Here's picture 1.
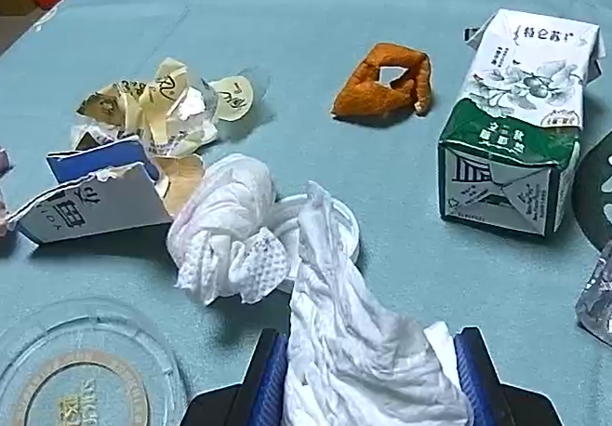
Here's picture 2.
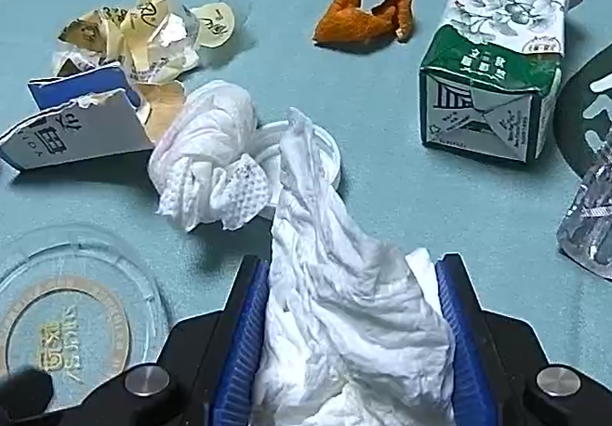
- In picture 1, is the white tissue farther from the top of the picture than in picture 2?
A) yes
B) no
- A
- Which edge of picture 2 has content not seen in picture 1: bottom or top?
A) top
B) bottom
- B
